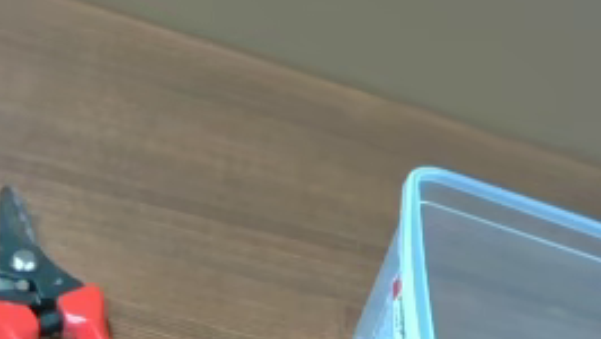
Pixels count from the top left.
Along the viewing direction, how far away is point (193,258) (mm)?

About 385 millimeters.

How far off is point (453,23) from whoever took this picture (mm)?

About 613 millimeters.

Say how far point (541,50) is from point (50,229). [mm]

About 438 millimeters.

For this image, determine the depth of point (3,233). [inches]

About 13 inches.

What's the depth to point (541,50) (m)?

About 0.62 meters.

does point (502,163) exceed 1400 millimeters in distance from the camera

Nope.

